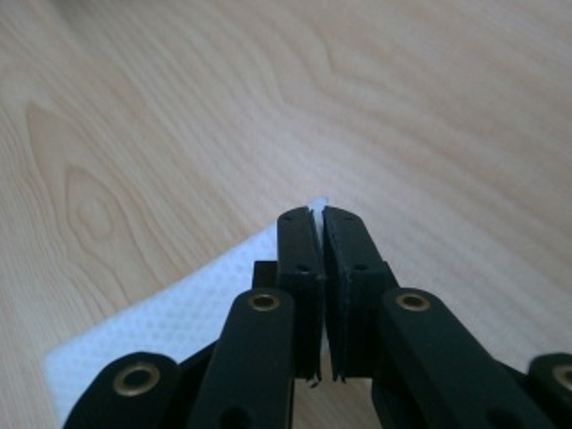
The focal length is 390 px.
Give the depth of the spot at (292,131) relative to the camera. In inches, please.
6.5 in

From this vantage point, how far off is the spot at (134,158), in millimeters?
178 mm

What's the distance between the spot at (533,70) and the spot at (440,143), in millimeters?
51 mm

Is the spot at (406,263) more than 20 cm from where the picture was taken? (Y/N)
N

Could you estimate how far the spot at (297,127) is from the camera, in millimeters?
167 mm

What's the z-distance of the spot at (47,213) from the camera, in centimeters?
17.4 cm

